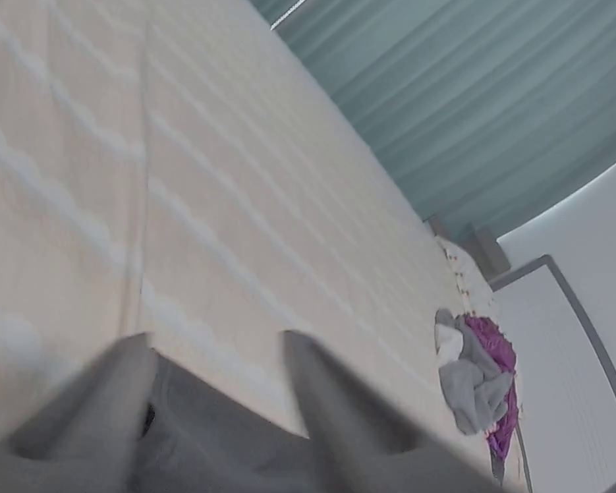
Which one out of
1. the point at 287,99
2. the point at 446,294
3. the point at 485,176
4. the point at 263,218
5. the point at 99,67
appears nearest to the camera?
the point at 99,67

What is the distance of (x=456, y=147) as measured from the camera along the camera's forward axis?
1.69m

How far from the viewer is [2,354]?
4.37 inches

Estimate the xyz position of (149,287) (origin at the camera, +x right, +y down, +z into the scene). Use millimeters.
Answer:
(-96, 29, 199)

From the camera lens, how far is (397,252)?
0.81 meters

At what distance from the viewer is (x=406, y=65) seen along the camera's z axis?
1431 millimetres

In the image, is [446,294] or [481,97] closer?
[446,294]

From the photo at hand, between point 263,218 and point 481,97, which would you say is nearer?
point 263,218

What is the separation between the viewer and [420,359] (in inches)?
23.86

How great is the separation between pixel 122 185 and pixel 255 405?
0.18 meters

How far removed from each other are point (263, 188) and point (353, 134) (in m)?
0.88

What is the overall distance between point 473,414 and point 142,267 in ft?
2.22

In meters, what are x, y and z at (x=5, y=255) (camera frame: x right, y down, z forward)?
(-0.142, 0.012, 0.124)

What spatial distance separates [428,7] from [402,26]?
0.15 metres

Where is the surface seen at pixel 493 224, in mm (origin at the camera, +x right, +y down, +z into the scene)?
(1110, -91, 2010)

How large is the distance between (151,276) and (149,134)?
0.13 meters

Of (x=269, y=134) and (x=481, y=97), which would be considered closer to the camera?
(x=269, y=134)

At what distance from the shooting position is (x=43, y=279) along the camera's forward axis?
0.456 ft

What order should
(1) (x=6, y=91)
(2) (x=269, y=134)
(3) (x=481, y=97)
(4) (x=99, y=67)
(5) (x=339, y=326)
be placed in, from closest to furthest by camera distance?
(1) (x=6, y=91), (4) (x=99, y=67), (5) (x=339, y=326), (2) (x=269, y=134), (3) (x=481, y=97)

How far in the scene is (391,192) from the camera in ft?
3.81

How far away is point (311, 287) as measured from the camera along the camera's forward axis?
38.5cm

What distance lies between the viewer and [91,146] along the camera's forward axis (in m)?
0.20

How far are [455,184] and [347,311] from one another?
164.7cm
